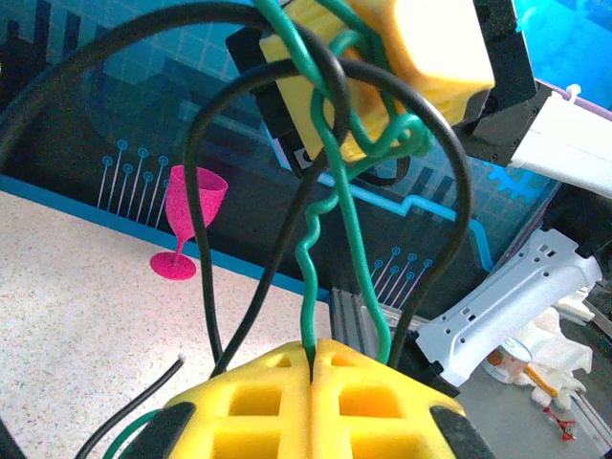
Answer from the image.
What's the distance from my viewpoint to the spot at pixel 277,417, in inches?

2.4 inches

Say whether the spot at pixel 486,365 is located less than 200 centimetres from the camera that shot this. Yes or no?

yes

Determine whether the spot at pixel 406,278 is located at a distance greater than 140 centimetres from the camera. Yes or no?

no

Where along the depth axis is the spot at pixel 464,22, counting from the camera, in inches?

3.1 inches

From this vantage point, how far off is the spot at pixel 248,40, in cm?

14.3 centimetres

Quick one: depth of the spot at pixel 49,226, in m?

0.582 metres

